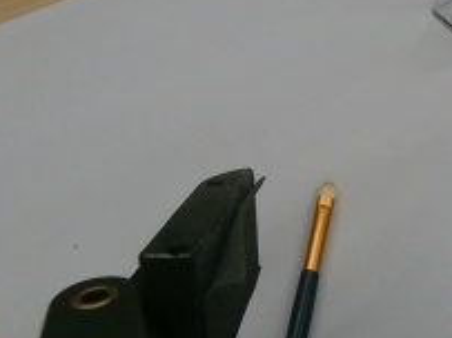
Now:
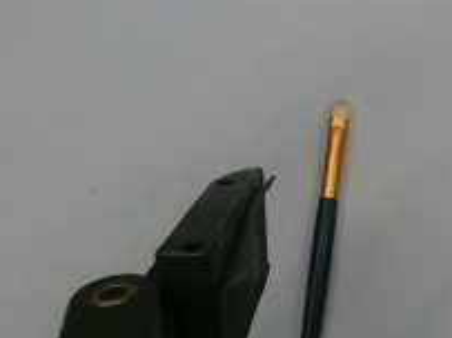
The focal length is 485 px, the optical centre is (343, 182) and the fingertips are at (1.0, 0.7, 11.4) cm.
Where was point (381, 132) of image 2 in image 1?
[365, 214]
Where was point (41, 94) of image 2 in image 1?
[38, 152]
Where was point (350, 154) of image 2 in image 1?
[335, 231]
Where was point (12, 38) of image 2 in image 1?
[20, 101]
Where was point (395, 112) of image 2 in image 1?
[378, 197]
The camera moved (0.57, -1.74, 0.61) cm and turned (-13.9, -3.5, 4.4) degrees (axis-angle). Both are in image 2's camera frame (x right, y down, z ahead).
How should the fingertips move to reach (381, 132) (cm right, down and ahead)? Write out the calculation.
Same point in image 1: (365, 214)
Lens distortion: small
Without the rotation = (365, 214) rotated by (13.9, 3.5, -4.4) degrees = (393, 92)
Disparity in y = 92 - 132 = -40 px
Pixels from centre = 92 - 182 = -90 px
Depth = (focal length * move down - pixels from centre * move ahead) / disparity = (485 * (-1.74) - (-90) * 0.61) / (-40) = (-843.9 - (-54.9)) / (-40) = -789 / (-40) = 19.7 cm
Right of the camera = (x - centre x) * depth / focal length = (381 - 343) * 19.7 / 485 = 1.5 cm
Down from the camera = (y - centre y) * depth / focal length = (132 - 182) * 19.7 / 485 = -2.0 cm
From the fingertips = (right, down, depth) - fingertips = (1.5, -2.0, 19.7) - (1.0, 0.7, 11.4) = (0.5, -2.7, 8.3) cm
Between the fingers? no
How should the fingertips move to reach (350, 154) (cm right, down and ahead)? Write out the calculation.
Same point in image 1: (335, 231)
Lens distortion: small
Without the rotation = (335, 231) rotated by (13.9, 3.5, -4.4) degrees = (364, 112)
Disparity in y = 112 - 154 = -42 px
Pixels from centre = 112 - 182 = -70 px
Depth = (focal length * move down - pixels from centre * move ahead) / disparity = (485 * (-1.74) - (-70) * 0.61) / (-42) = (-843.9 - (-42.7)) / (-42) = -801.2 / (-42) = 19.1 cm
Right of the camera = (x - centre x) * depth / focal length = (350 - 343) * 19.1 / 485 = 0.3 cm
Down from the camera = (y - centre y) * depth / focal length = (154 - 182) * 19.1 / 485 = -1.1 cm
From the fingertips = (right, down, depth) - fingertips = (0.3, -1.1, 19.1) - (1.0, 0.7, 11.4) = (-0.7, -1.8, 7.7) cm
Between the fingers? no
